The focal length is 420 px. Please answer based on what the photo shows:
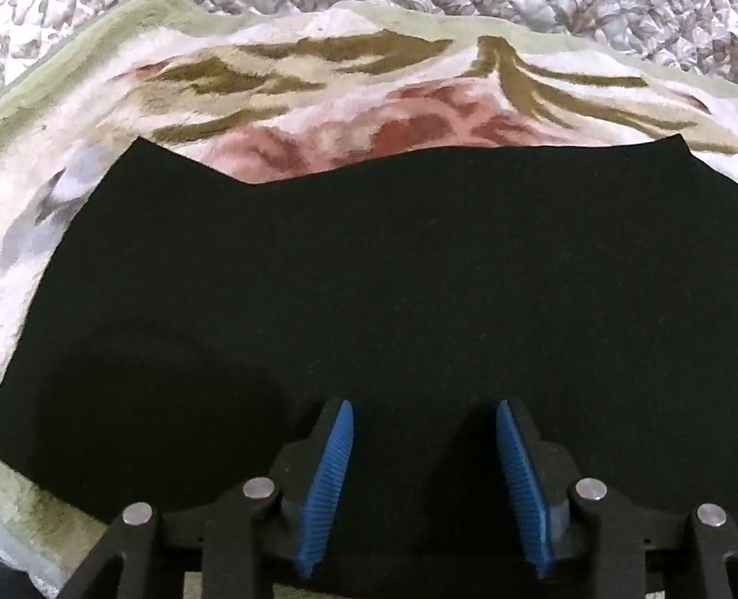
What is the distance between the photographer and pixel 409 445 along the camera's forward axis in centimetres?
11.7

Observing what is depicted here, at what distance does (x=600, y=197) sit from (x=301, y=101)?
0.642ft

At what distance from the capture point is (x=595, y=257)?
15.2cm

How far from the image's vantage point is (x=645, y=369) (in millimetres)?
124

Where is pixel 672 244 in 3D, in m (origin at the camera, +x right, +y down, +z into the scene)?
(0.138, -0.026, 0.155)

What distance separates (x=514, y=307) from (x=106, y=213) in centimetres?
17.6

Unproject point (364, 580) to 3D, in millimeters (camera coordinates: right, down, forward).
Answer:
(-4, 77, 97)

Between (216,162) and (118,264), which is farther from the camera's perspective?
(216,162)

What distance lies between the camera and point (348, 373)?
0.426 feet

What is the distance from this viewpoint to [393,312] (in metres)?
0.141

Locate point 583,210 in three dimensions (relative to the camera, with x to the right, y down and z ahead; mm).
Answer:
(95, -40, 167)

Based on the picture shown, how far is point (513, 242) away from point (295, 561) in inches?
5.35

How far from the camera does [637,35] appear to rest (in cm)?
35.4

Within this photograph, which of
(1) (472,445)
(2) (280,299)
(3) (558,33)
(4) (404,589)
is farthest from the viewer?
(3) (558,33)

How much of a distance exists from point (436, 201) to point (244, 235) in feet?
0.264

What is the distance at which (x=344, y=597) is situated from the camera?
98mm

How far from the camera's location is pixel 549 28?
373 mm

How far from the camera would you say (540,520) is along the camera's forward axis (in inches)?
2.60

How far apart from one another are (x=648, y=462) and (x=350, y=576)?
3.91 inches

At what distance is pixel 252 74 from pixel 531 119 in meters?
0.192

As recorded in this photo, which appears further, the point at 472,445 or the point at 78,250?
the point at 78,250

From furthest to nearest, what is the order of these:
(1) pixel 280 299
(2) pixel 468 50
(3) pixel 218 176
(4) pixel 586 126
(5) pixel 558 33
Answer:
(5) pixel 558 33 → (2) pixel 468 50 → (4) pixel 586 126 → (3) pixel 218 176 → (1) pixel 280 299

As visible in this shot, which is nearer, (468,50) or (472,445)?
(472,445)
